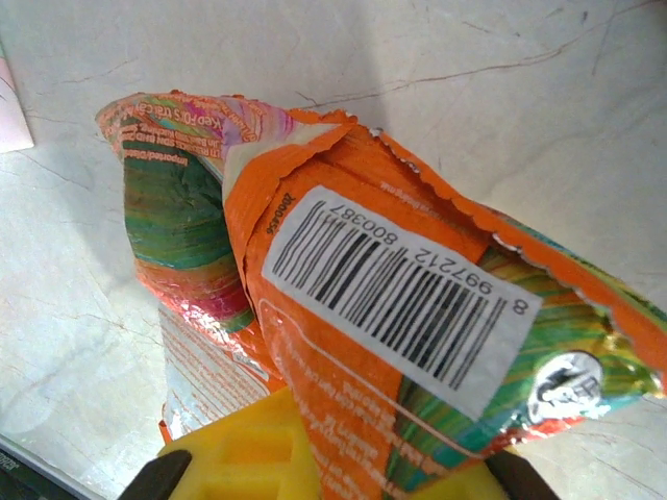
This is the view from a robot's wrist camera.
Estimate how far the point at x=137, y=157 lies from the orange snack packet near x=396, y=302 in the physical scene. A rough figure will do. approximately 6 cm
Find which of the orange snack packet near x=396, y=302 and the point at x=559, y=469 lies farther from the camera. the point at x=559, y=469
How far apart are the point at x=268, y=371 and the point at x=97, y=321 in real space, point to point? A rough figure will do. approximately 15 cm
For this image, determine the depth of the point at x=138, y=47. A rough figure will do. approximately 14 cm
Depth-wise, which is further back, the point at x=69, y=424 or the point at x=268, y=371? the point at x=69, y=424
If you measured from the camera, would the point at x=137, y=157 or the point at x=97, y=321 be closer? the point at x=137, y=157
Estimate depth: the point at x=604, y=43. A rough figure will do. approximately 8 cm
